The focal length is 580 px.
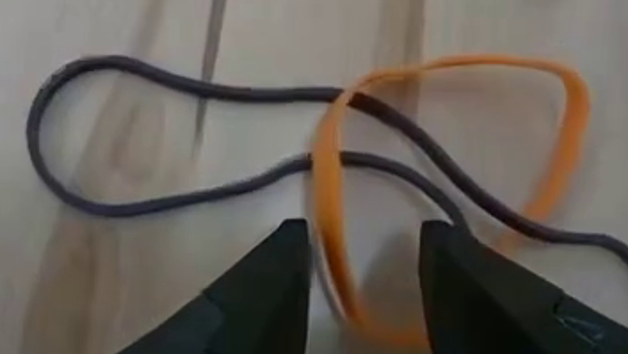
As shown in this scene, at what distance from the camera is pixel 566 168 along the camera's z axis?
12.8 centimetres

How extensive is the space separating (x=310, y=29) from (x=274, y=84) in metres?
0.015

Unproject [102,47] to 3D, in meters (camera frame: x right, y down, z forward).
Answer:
(-0.042, -0.026, 0.113)

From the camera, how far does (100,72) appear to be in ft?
0.367

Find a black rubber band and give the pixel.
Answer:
[166,139]

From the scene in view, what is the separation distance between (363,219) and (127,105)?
52 millimetres

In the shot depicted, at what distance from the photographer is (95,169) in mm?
108

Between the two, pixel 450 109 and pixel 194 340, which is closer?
pixel 194 340

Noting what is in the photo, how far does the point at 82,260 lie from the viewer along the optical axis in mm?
104

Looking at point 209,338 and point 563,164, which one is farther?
point 563,164

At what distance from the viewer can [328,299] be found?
111 mm

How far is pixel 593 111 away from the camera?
13.3 cm

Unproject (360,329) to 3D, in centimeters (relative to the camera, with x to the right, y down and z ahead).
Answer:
(0.9, 2.9, 11.1)

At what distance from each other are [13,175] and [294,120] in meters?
0.054

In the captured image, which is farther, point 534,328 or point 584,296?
point 584,296

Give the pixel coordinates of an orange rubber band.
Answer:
(561,171)

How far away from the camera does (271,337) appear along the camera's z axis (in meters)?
0.067

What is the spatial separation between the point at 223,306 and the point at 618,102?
0.110 m

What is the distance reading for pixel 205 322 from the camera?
0.067 metres
